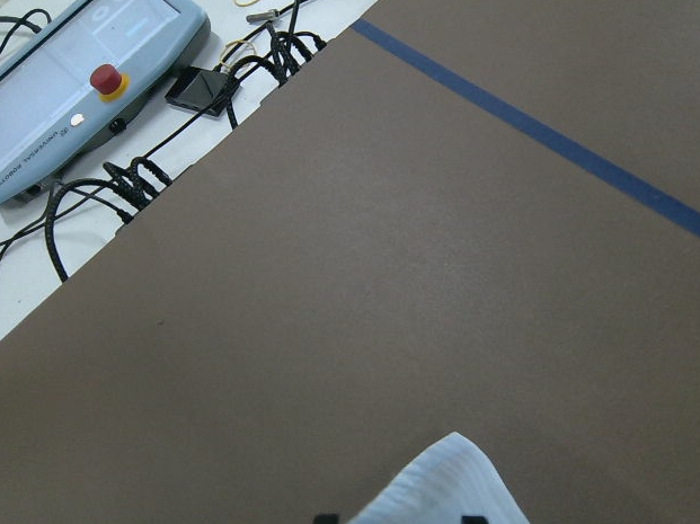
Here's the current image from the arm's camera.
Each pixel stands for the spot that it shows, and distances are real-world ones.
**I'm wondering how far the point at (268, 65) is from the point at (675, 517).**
0.398 metres

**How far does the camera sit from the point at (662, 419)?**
0.194 metres

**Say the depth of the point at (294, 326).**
0.264 metres

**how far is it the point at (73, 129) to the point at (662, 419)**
0.557 metres

